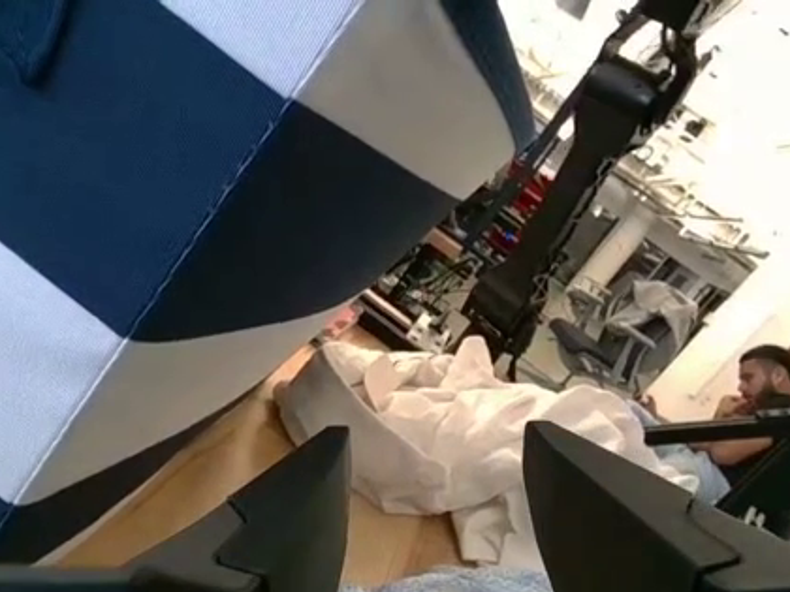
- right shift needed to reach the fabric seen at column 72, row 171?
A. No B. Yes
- A
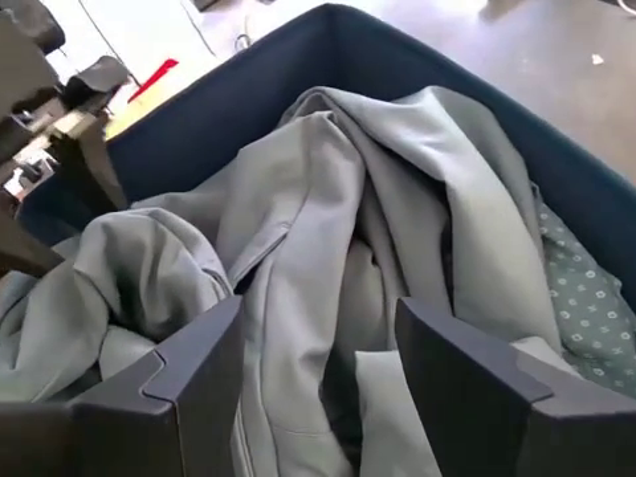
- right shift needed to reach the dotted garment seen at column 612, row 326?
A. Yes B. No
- A
